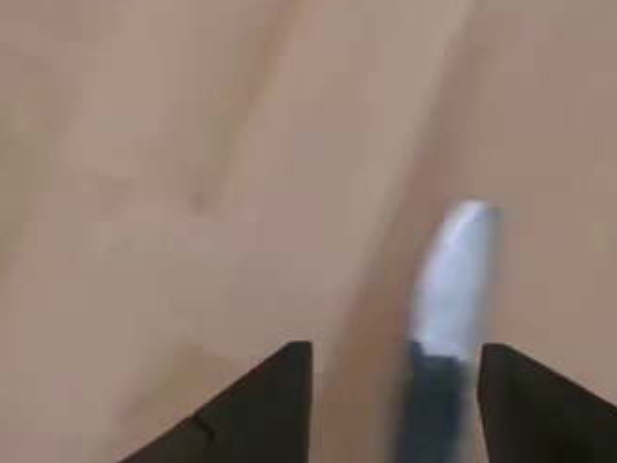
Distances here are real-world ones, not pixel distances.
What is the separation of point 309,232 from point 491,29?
7.6cm

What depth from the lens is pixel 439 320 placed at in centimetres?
15.9

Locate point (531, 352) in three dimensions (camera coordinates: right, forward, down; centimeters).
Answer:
(5.9, 15.6, 3.2)

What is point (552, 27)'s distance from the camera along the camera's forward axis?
0.552ft

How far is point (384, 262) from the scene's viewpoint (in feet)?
0.532

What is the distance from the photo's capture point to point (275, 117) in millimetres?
170

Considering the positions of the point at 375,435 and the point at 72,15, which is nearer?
the point at 375,435

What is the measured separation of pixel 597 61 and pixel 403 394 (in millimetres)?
106

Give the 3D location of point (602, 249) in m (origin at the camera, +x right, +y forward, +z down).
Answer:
(0.080, 0.159, 0.005)

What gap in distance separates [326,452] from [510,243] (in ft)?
0.243

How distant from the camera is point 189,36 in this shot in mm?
174

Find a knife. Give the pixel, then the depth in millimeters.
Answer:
(439, 345), 158 millimeters

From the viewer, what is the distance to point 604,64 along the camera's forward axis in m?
0.166

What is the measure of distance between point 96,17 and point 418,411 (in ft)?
0.459

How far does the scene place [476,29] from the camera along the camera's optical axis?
0.170 metres

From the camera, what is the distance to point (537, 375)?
8.6 cm
